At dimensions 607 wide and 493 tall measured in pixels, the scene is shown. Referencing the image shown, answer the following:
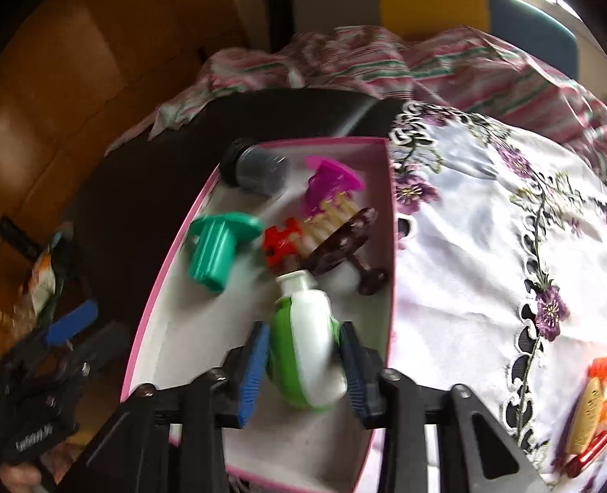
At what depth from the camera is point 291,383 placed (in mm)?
103

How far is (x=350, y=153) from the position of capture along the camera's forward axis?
0.24 m

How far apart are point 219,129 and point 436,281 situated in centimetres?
43.0

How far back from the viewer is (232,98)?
0.49 m

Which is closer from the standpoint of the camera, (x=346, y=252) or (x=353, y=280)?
(x=346, y=252)

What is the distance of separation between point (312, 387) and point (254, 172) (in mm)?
191

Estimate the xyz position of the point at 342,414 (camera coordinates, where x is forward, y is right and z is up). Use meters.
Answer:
(0.127, 0.025, -0.106)

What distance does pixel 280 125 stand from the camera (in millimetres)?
353

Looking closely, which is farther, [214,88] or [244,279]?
[214,88]

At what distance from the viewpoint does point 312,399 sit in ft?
0.33

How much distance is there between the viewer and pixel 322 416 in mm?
129

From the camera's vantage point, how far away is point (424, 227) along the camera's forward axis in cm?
19.5

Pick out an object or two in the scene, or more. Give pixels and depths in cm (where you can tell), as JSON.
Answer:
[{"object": "teal spool", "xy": [216, 250], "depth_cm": 18.5}, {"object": "pink box", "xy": [157, 303], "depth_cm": 18.2}, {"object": "pink spool", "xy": [331, 179], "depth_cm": 19.3}, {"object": "dark jar", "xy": [256, 172], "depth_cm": 22.2}, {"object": "orange bottle", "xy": [590, 406]}, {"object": "brown brush", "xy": [339, 239], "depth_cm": 13.6}]

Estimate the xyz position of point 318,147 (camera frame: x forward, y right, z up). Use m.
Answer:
(0.248, 0.016, 0.107)

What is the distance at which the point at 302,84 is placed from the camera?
1.629 ft

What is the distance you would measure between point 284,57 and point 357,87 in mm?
461

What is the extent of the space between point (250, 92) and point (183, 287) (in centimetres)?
49.8

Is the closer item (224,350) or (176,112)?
(224,350)
